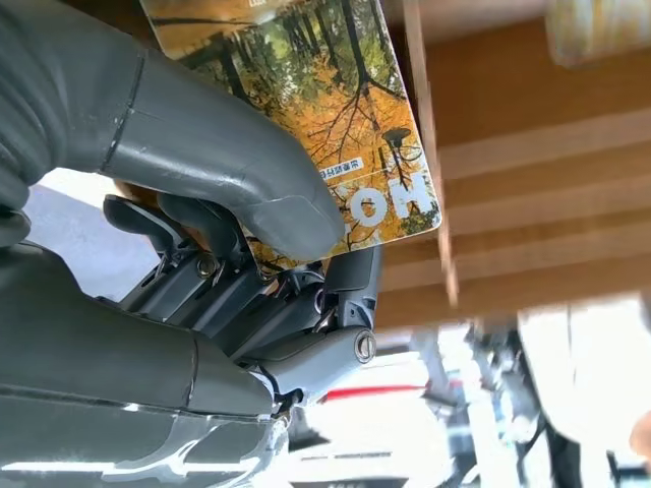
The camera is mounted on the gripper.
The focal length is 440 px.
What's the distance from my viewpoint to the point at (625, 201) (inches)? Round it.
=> ~7 inches.
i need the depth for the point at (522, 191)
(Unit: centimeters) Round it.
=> ~17 centimeters.
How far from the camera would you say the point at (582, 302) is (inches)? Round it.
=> ~8 inches.
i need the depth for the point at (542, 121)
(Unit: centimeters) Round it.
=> ~16 centimeters.
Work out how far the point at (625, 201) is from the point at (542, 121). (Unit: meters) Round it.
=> ~0.05 meters.
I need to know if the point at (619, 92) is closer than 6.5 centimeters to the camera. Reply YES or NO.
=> NO.
